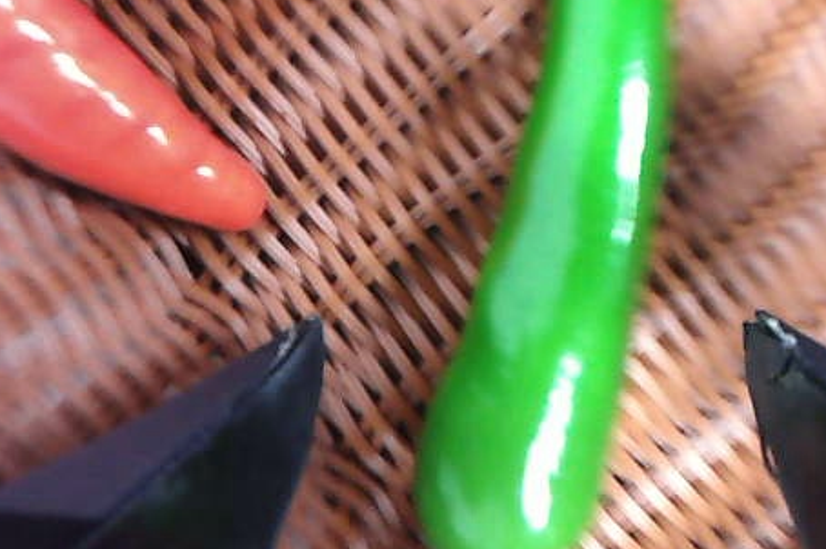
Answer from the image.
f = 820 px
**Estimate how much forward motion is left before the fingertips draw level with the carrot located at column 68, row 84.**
Approximately 27 mm

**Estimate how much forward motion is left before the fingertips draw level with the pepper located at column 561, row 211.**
Approximately 16 mm

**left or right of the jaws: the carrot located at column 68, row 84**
Left

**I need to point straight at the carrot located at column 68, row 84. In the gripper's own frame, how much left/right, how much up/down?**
82 mm to the left; 36 mm up

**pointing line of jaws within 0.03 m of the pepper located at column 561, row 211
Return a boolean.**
True

